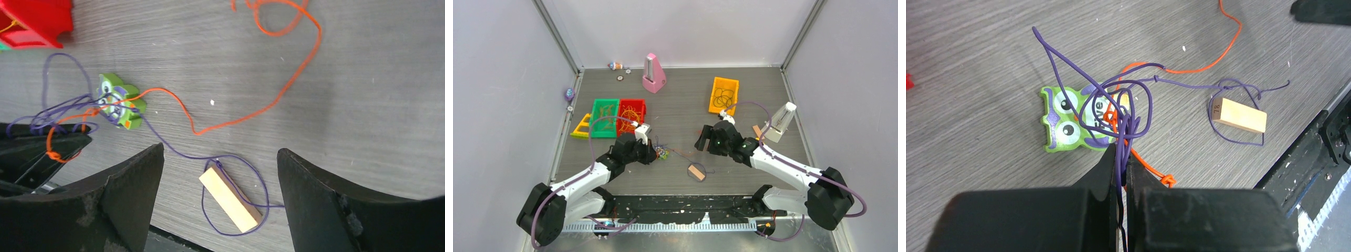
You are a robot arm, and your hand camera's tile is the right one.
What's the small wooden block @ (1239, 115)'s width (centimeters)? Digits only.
2.8

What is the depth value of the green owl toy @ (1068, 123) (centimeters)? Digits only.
16.9

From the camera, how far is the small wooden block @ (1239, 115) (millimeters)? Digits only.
252

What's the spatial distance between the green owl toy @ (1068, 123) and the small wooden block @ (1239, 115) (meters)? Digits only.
0.188

